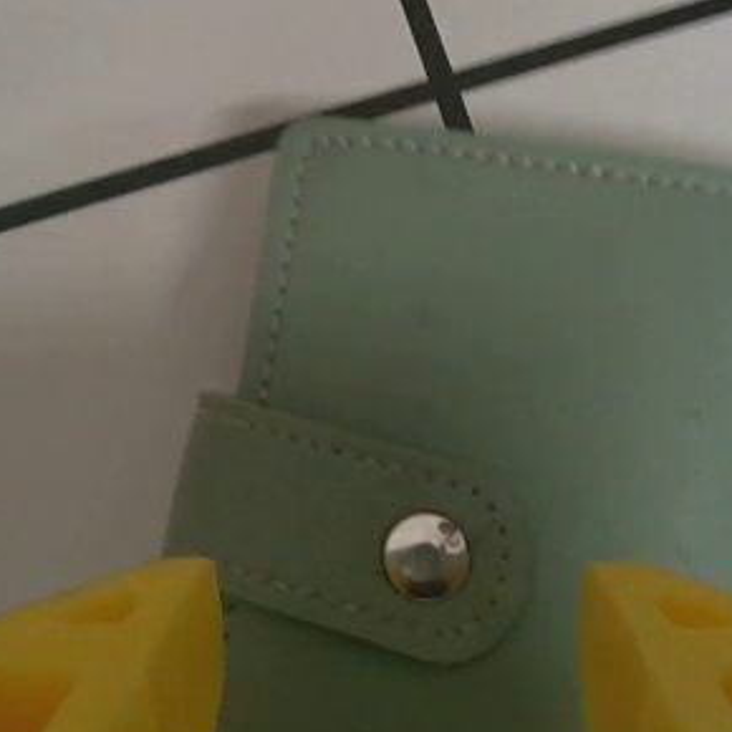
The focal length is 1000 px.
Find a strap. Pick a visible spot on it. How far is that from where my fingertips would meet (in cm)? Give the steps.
Where the fingertips would meet: pixel (401, 606), depth ≈ 9.4 cm
Strap: pixel (294, 503), depth ≈ 11.8 cm
Forward = object depth - fingertip depth = 11.8 - 9.4 = 2.4 cm
Right of the fingertips ≈ -1.2 cm
Down from the fingertips ≈ -0.3 cm
Distance = √(forward² + right² + down²) = √(2.4² + (-1.2)² + (-0.3)²) = 2.7 cm
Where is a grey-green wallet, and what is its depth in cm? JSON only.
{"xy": [556, 352], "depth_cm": 12.5}
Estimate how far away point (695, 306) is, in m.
0.129
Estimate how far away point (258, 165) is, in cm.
14.7
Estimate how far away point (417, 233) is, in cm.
13.1
